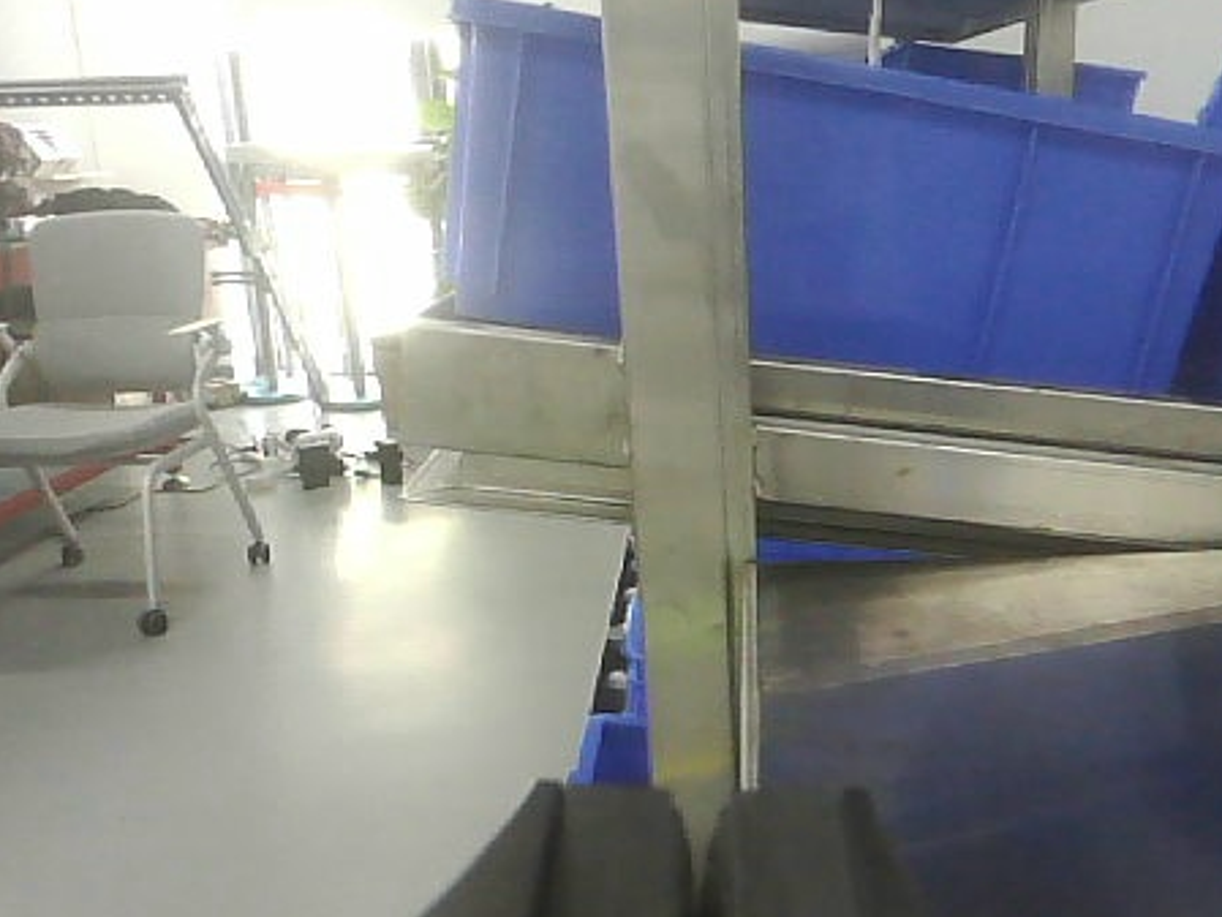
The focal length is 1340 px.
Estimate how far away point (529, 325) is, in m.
0.756
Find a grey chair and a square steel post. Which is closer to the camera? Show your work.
Grey chair: pixel (91, 352), depth ~ 297.9 cm
Square steel post: pixel (689, 379), depth ~ 67.2 cm
Comparison: 67.2 < 297.9
Closer: square steel post
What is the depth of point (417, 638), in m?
2.605
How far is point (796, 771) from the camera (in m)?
0.485
